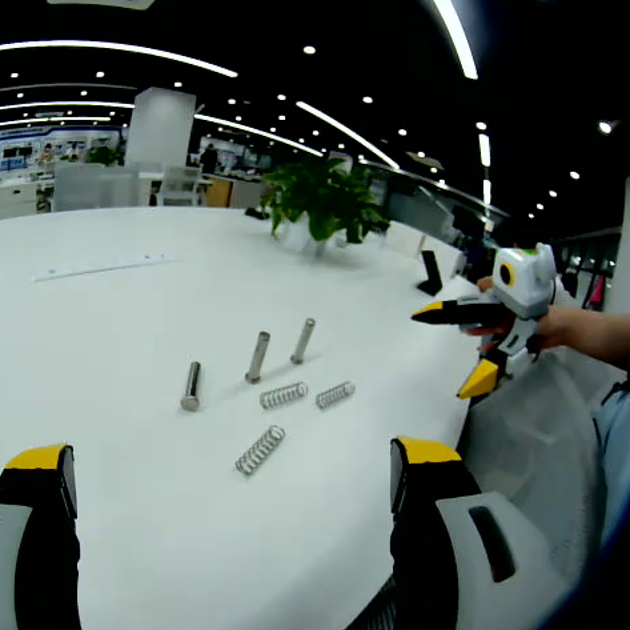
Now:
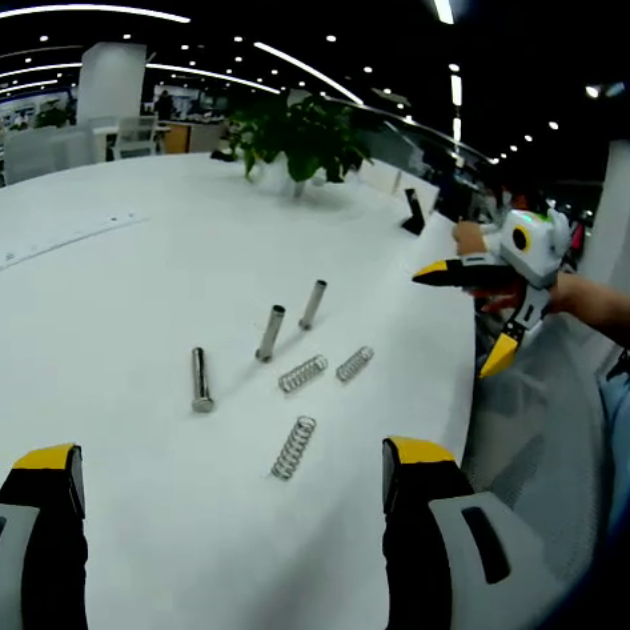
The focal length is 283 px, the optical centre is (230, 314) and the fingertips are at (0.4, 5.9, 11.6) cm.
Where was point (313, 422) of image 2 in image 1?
[283, 433]
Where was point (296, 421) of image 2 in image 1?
[267, 429]
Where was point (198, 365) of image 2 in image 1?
[193, 375]
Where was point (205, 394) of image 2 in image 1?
[194, 396]
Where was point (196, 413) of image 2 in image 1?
[183, 411]
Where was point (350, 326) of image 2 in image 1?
[338, 364]
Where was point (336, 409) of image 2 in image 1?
[310, 428]
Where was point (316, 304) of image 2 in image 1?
[306, 340]
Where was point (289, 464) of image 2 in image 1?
[253, 462]
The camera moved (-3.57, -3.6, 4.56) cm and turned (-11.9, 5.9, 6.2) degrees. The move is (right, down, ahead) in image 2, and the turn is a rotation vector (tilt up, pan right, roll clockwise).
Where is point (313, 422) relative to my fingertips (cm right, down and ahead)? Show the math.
In image 1: (283, 433)
Lens distortion: small
With the camera's turn undone = (283, 433) rotated by (11.9, -5.9, -6.2) degrees = (260, 363)
Parallax in y = 363 - 422 = -59 px
Pixels from centre = 363 - 314 = 49 px
Depth = (focal length * move down - pixels from centre * move ahead) / parallax = (283 * (-3.6) - 49 * 4.56) / (-59) = (-1018.8 - 223.44) / (-59) = -1242.24 / (-59) = 21.1 cm
Right of the camera ≈ 6.7 cm
Down from the camera ≈ 8.7 cm
Offset = (right, down, depth) - fingertips = (6.7, 8.7, 21.1) - (0.4, 5.9, 11.6) = (6.3, 2.8, 9.5) cm
Is that point where the fingertips would close? no
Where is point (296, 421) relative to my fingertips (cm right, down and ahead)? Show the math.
In image 1: (267, 429)
Lens distortion: small
With the camera's turn undone = (267, 429) rotated by (11.9, -5.9, -6.2) degrees = (245, 362)
Parallax in y = 362 - 421 = -59 px
Pixels from centre = 362 - 314 = 48 px
Depth = (focal length * move down - pixels from centre * move ahead) / parallax = (283 * (-3.6) - 48 * 4.56) / (-59) = (-1018.8 - 218.88) / (-59) = -1237.68 / (-59) = 21.0 cm
Right of the camera ≈ 5.3 cm
Down from the camera ≈ 8.5 cm
Offset = (right, down, depth) - fingertips = (5.3, 8.5, 21.0) - (0.4, 5.9, 11.6) = (4.9, 2.6, 9.4) cm
Is that point where the fingertips would close? no
